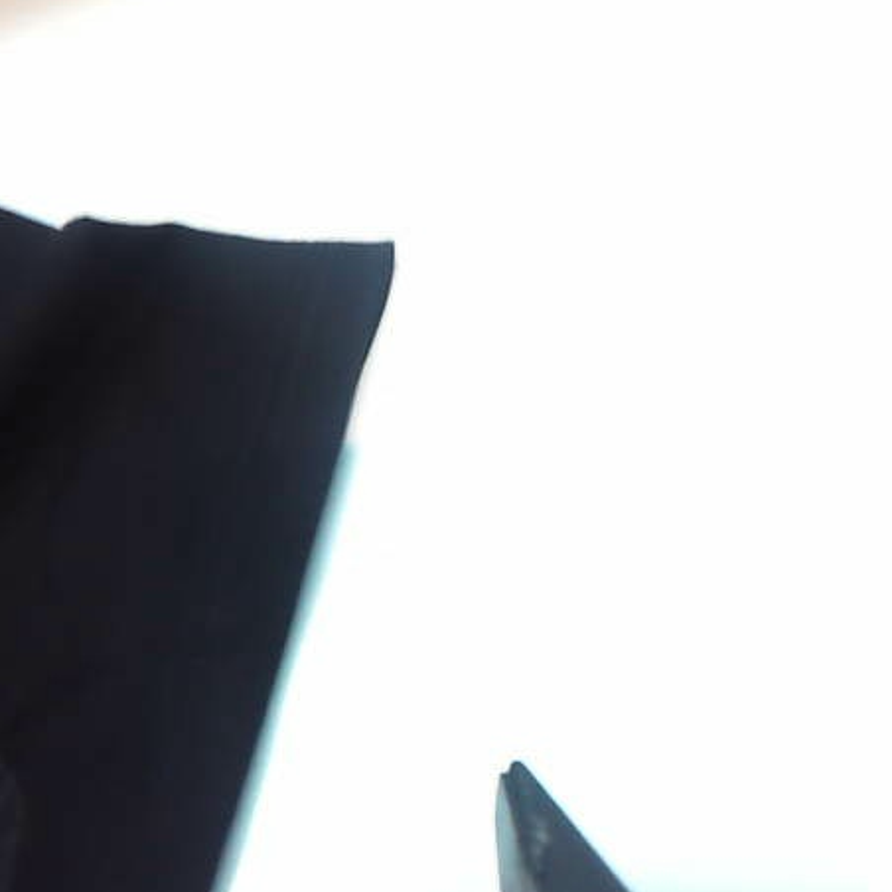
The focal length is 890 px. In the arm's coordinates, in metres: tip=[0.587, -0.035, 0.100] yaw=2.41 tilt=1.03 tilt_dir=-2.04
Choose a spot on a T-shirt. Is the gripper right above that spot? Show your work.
T-shirt: pixel (18, 456)
Spot straight below the gripper: (412, 814)
Gap right in the image ≈ -0.086 m
Gap up in the image ≈ 0.070 m
Image right, in the arm's axes = (cos(yaw), sin(yaw)) = (cos(2.41), sin(2.41)) = (-0.744, 0.668)
Image up, in the arm's axes = (-sin(yaw), cos(yaw)) = (-0.668, -0.744)
Move = gap right * image right + gap up * image up = -0.086 * (-0.744, 0.668) + 0.070 * (-0.668, -0.744) = (0.017, -0.110) m
Goal = tip + move = (0.587, -0.035) + (0.017, -0.110) = (0.604, -0.145) m
Distance to move = sqrt(0.017^2 + (-0.110)^2) = 0.111 m
Lined up (within 0.02 m)? 0.111 >= 0.02, so no
